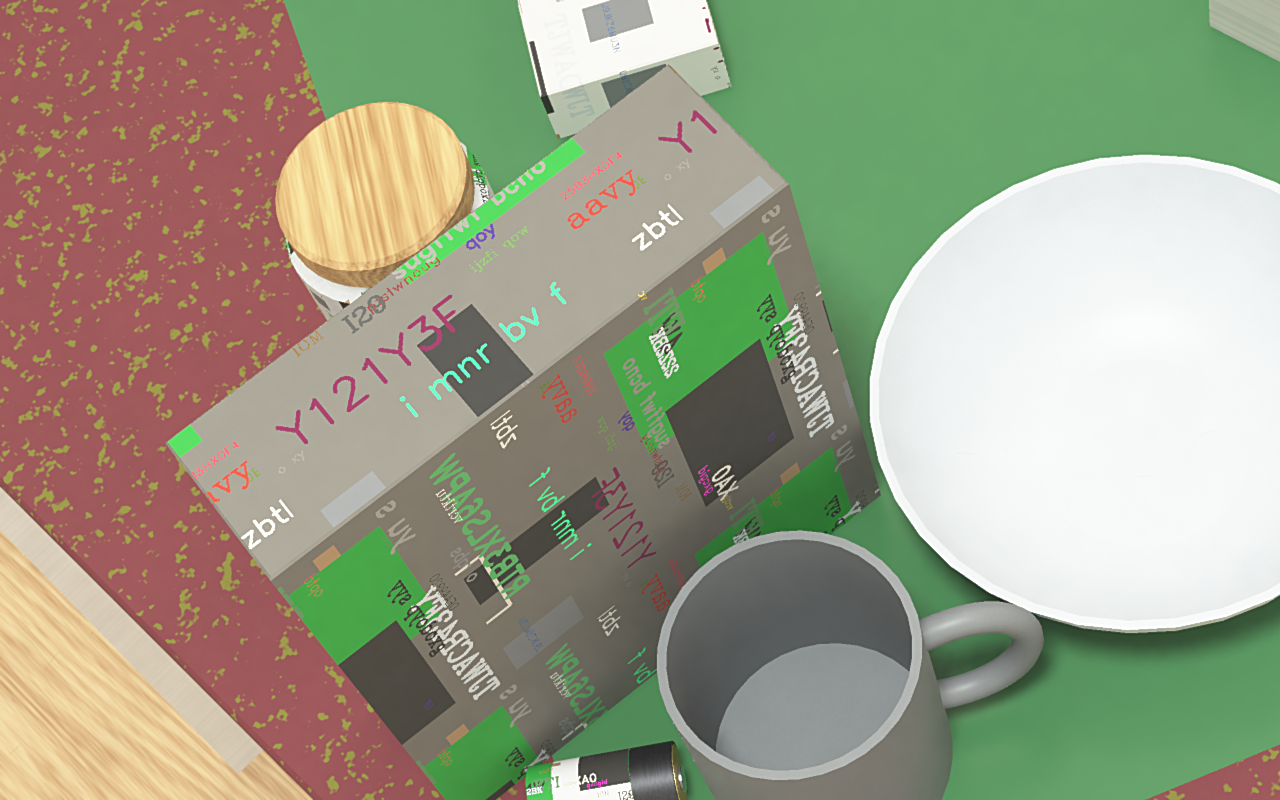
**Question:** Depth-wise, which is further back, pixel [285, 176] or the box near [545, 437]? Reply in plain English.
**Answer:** Pixel [285, 176] is the more distant one.

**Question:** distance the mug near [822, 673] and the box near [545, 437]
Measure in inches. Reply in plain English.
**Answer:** Looks like 7.1 in.

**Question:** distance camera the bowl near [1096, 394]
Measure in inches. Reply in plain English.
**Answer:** That's 37.0 in.

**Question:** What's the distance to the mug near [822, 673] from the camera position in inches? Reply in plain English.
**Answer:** Estimated at 35.9 in.

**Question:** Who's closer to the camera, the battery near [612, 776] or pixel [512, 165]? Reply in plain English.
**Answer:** the battery near [612, 776]

